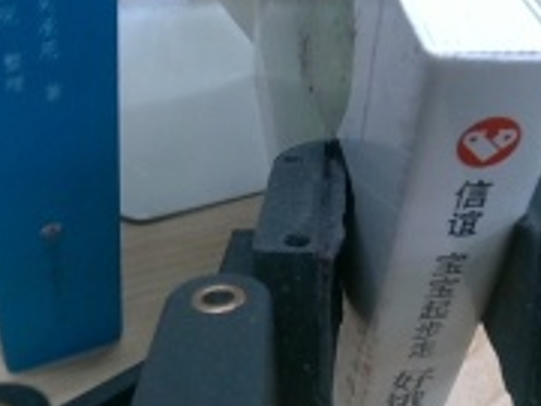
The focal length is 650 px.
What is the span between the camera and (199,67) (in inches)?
10.42

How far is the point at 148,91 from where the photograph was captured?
24.8 cm

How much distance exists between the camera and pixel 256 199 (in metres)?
0.219

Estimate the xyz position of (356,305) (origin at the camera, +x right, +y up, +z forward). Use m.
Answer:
(0.012, -0.014, 0.092)

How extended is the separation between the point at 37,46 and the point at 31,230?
0.140 feet

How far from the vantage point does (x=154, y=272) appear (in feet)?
0.634

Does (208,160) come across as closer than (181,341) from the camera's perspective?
No

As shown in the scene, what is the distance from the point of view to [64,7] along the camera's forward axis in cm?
10.4

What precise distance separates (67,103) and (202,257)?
0.298 feet

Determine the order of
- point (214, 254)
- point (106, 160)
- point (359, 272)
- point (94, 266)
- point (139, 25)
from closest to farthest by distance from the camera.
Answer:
point (359, 272), point (106, 160), point (94, 266), point (214, 254), point (139, 25)

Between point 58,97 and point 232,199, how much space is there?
0.107 metres

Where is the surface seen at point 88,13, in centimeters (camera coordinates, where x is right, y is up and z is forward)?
(-2.9, 3.1, 10.6)

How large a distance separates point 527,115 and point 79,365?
137 millimetres

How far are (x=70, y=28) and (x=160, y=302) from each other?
97 mm

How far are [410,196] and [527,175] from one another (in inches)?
0.53

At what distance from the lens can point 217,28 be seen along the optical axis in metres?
0.287

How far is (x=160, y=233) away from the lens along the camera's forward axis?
20.4 cm

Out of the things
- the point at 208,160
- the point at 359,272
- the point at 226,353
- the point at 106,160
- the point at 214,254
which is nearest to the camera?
the point at 226,353

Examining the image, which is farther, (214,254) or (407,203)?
(214,254)

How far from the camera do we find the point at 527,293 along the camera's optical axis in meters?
0.075

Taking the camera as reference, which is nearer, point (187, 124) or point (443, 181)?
point (443, 181)

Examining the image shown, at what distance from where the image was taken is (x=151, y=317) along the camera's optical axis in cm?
18.3

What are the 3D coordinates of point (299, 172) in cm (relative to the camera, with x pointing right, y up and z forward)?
(0.4, 0.4, 9.1)
